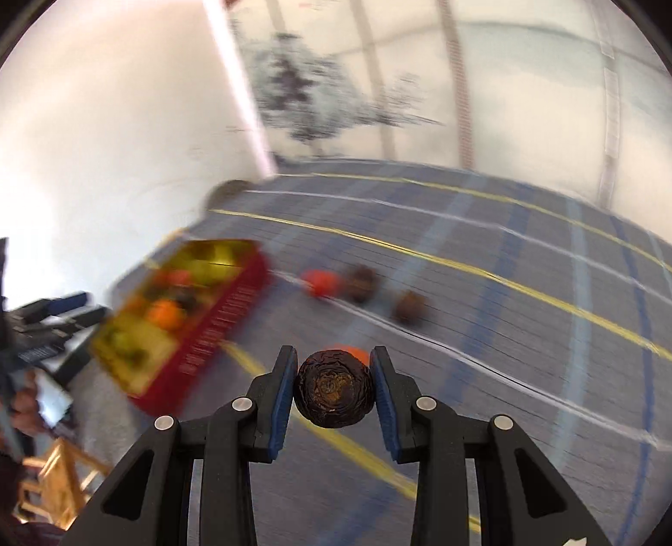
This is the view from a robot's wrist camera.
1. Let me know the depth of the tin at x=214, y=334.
roughly 249mm
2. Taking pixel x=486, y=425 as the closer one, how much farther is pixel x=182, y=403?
roughly 142mm
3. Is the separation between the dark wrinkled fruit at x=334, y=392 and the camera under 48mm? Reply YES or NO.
NO
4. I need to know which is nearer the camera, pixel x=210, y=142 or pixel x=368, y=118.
pixel x=368, y=118
